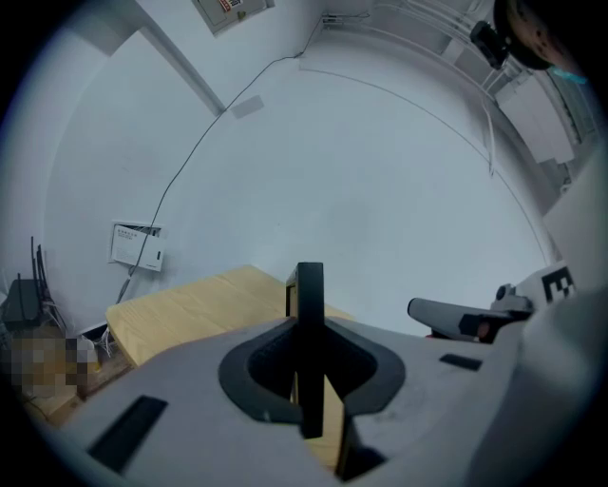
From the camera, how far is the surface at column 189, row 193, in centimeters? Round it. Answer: 70cm, roughly.
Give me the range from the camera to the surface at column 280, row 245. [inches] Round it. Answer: It's about 26in away.
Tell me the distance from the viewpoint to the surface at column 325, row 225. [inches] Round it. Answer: It's 26in away.
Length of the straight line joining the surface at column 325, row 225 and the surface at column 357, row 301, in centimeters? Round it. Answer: Approximately 40cm.
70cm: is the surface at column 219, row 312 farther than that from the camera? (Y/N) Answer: N
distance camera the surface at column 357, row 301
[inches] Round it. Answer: Approximately 25in.
